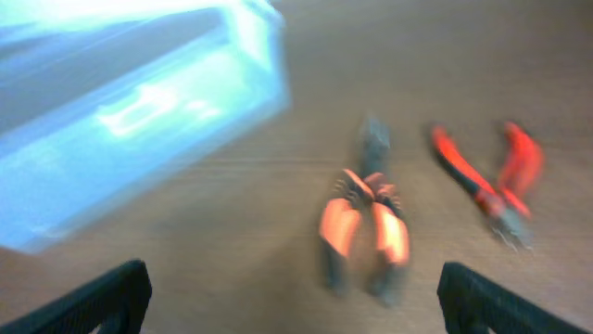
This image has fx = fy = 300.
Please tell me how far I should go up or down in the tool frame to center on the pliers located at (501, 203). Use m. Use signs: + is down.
0.040
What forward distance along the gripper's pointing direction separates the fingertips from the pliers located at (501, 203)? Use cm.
11.0
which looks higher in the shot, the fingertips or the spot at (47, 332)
the fingertips
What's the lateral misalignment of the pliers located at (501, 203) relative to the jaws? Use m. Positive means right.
0.146
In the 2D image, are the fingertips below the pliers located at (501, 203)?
yes
